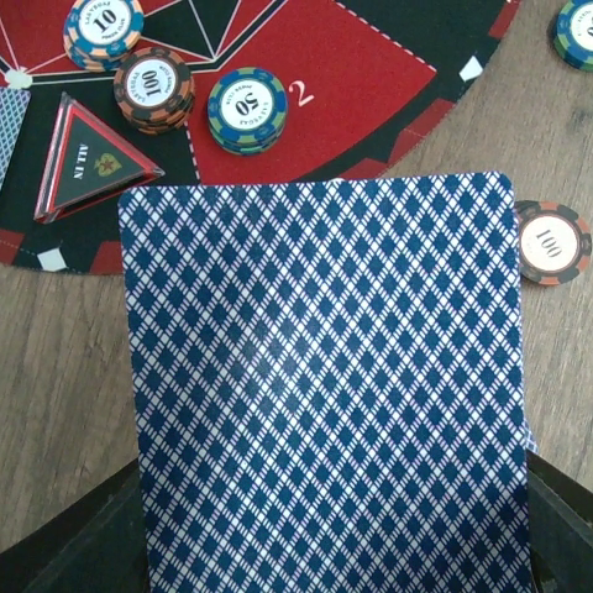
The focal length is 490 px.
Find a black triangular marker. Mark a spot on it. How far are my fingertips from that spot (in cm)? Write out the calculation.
Where the fingertips would meet: pixel (339, 477), depth ≈ 9.5 cm
Black triangular marker: pixel (93, 166), depth ≈ 25.1 cm
Forward = object depth - fingertip depth = 25.1 - 9.5 = 15.6 cm
Right of the fingertips ≈ -12.7 cm
Down from the fingertips ≈ -10.5 cm
Distance = sqrt(forward^2 + right^2 + down^2) = sqrt(15.6^2 + (-12.7)^2 + (-10.5)^2) = 22.7 cm
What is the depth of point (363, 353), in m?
0.077
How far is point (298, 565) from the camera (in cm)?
5.3
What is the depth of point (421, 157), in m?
0.246
